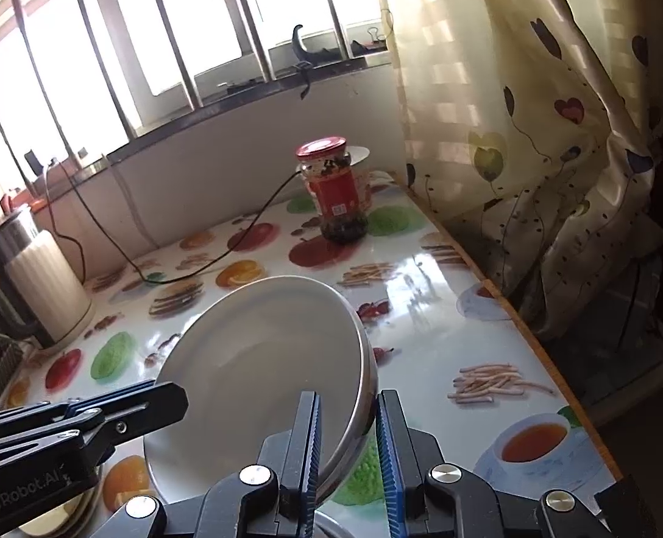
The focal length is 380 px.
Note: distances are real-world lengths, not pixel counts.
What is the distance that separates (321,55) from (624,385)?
0.84 metres

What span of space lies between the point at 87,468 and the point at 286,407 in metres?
0.09

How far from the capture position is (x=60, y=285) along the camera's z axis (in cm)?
50.9

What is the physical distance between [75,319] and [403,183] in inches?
24.37

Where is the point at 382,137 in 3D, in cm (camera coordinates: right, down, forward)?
(9.4, -25.0, 67.3)

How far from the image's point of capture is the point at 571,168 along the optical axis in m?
0.47

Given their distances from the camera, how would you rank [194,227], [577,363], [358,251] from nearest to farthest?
[358,251] < [577,363] < [194,227]

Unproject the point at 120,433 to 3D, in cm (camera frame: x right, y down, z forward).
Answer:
(-8.3, 6.2, 11.9)

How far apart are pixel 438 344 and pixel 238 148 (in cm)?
51.6

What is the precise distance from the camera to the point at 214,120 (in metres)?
0.62

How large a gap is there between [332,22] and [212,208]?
41.8cm

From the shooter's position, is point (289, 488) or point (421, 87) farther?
point (421, 87)

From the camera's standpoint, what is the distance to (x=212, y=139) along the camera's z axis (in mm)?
635

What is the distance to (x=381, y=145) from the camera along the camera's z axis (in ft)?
2.23

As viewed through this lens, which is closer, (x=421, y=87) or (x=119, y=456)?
(x=119, y=456)

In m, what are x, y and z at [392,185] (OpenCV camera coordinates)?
(0.105, -0.148, 0.639)

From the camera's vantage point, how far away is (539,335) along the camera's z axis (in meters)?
0.52

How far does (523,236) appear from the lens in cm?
50.2

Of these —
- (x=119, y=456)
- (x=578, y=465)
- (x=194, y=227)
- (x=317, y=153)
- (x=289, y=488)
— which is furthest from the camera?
(x=194, y=227)

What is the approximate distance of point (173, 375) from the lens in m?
0.17

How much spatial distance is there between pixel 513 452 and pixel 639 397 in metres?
0.55

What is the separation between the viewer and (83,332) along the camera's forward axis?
0.53 meters

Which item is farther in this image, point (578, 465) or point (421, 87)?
point (421, 87)
